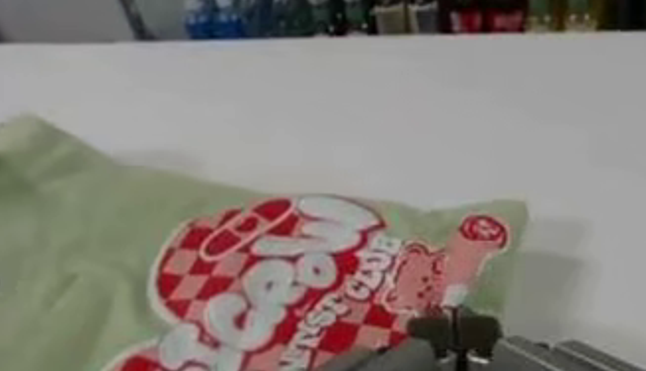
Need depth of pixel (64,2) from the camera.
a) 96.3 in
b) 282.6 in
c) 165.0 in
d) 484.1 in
a
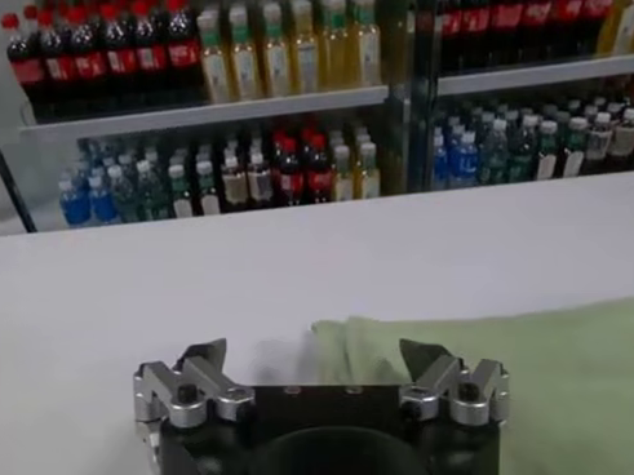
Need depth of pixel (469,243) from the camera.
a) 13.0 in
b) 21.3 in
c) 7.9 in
a
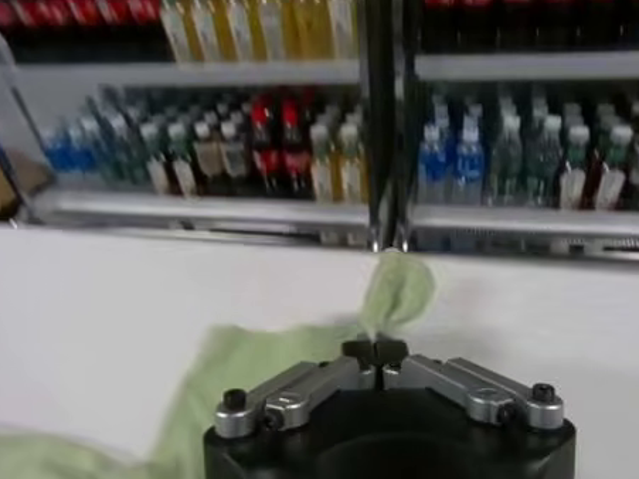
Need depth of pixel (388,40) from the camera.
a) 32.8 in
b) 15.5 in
a
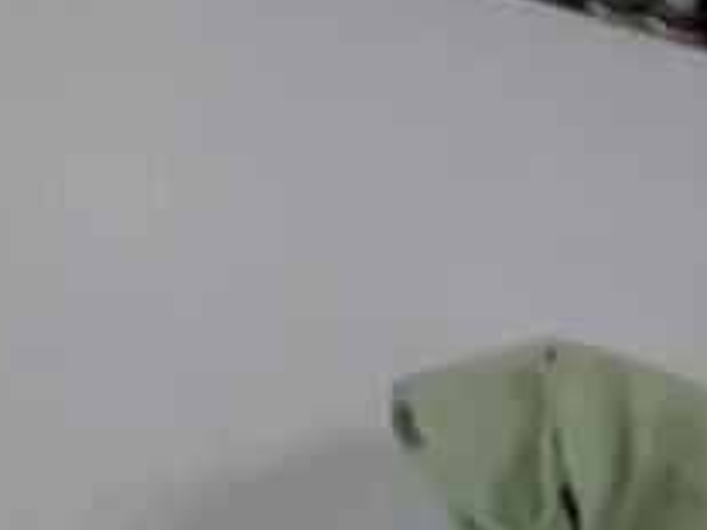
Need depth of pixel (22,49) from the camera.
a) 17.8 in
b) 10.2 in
a
